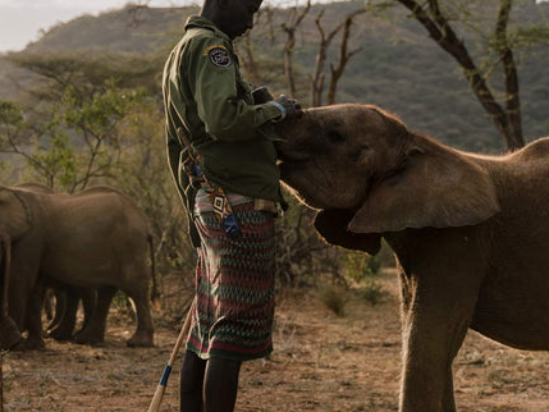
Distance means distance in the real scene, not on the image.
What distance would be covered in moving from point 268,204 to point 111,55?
93.2 ft

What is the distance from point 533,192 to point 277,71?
78.8 feet

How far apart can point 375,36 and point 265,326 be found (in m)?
51.7

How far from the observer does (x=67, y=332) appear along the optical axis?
10.6m

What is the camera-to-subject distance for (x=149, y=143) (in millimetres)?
16366

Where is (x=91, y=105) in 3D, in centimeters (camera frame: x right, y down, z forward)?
(-259, -142, 1501)

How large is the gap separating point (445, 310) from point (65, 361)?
4863 mm

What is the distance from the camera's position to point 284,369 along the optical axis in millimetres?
8578

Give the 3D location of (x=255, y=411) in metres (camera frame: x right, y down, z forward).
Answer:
(-0.12, 1.26, 6.68)

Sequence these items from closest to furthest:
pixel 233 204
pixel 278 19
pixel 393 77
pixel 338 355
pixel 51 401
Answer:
pixel 233 204 < pixel 51 401 < pixel 338 355 < pixel 278 19 < pixel 393 77

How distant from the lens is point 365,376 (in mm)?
8398

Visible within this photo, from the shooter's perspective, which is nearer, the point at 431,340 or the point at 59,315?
the point at 431,340

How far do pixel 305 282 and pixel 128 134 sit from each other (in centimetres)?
416

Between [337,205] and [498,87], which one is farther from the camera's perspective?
[498,87]

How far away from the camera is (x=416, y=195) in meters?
4.53

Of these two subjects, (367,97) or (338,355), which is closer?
(338,355)

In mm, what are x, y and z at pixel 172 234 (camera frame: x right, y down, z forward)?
(-1251, 352, 13085)

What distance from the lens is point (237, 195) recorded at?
4199 mm

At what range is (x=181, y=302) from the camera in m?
11.8

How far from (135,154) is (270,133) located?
12.6 meters

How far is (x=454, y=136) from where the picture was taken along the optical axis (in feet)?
150

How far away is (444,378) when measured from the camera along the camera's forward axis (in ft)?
15.6

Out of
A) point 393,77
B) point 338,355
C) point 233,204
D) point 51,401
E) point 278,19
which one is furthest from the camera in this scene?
point 393,77
